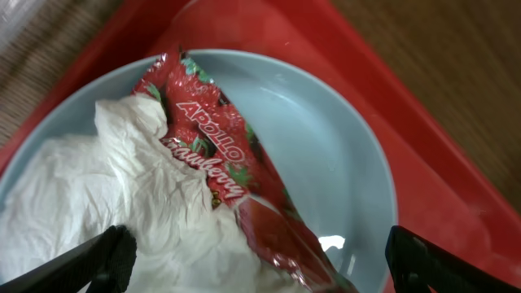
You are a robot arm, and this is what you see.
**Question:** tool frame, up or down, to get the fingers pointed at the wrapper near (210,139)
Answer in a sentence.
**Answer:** Shift up.

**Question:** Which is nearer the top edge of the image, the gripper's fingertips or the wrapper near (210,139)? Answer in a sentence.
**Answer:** The wrapper near (210,139) is closer to the top edge than the gripper's fingertips.

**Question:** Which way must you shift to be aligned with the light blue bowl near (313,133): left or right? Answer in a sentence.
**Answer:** For the light blue bowl near (313,133), it's right.

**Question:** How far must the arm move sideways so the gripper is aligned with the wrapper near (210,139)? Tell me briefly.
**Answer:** Approximately 0.020 meters left.

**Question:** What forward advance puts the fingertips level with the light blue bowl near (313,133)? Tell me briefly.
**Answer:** Approx. 0.065 meters.

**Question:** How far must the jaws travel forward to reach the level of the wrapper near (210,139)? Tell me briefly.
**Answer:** 0.026 meters or so.

